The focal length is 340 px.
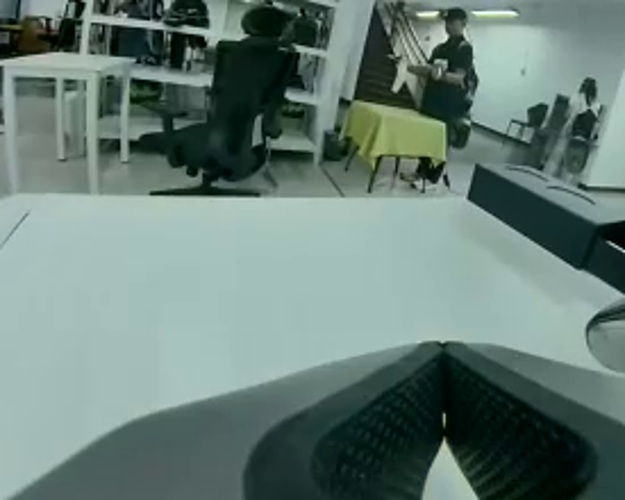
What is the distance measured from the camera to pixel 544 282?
326 mm

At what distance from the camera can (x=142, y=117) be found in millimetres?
3076

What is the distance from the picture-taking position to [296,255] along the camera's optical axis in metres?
0.355

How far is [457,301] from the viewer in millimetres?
305

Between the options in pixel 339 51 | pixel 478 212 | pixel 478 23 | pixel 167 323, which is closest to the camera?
pixel 167 323

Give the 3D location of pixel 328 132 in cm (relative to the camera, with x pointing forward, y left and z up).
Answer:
(319.1, -11.2, 109.7)

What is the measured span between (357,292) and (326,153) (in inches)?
123.02

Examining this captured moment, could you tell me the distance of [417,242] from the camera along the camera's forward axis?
399 millimetres

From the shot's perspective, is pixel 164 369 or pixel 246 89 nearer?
pixel 164 369

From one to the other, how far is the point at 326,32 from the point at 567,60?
3633 mm

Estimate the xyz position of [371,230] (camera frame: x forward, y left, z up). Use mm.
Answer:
(415, -69, 23)

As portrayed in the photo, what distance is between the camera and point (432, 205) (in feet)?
1.634

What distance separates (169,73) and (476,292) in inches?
117.59

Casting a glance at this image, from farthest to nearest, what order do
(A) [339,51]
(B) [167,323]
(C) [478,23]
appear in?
(C) [478,23] > (A) [339,51] > (B) [167,323]

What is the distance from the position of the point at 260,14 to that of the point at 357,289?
1.495 meters

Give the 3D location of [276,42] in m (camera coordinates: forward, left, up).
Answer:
(1.430, 0.216, 0.913)

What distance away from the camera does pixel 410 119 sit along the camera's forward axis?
2377mm

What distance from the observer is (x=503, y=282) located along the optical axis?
0.329 meters

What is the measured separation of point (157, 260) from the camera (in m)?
0.324

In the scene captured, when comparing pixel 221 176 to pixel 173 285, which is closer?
pixel 173 285

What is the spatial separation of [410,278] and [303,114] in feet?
11.295

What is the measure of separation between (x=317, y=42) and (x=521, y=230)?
3012 mm

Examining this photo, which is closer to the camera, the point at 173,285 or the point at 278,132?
the point at 173,285
